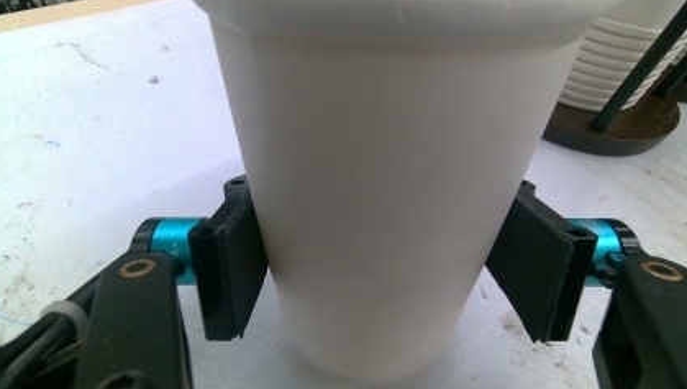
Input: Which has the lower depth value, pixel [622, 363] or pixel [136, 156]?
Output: pixel [622, 363]
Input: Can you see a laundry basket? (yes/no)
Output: no
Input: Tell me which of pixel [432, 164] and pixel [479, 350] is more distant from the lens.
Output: pixel [479, 350]
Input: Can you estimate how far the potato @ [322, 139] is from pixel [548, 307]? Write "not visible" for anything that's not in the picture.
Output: not visible
